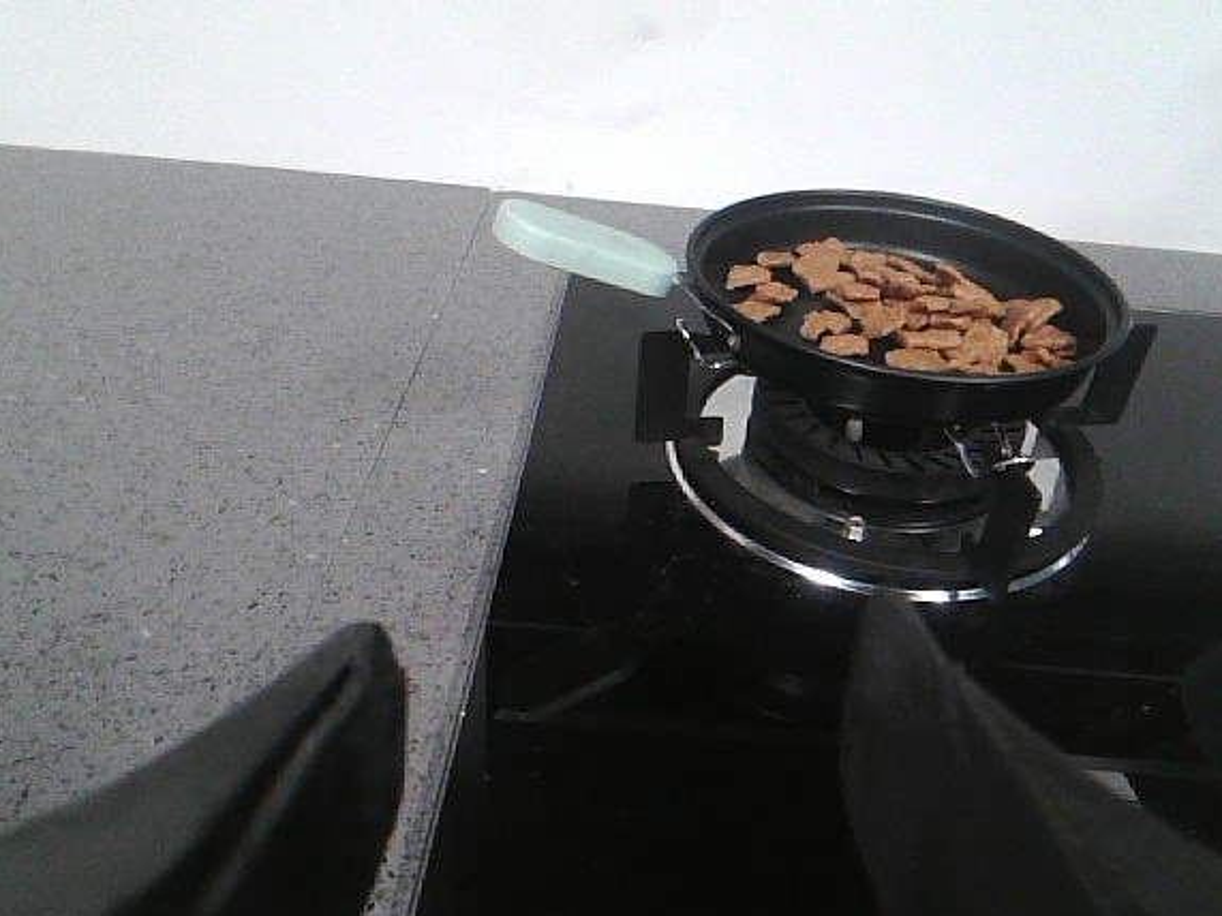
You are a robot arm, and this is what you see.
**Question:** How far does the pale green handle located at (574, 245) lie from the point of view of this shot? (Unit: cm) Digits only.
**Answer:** 33.5

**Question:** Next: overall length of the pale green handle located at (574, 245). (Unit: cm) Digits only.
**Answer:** 6.3

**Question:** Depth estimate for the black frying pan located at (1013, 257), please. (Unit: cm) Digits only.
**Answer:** 44.8

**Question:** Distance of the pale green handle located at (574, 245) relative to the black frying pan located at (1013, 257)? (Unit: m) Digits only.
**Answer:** 0.212

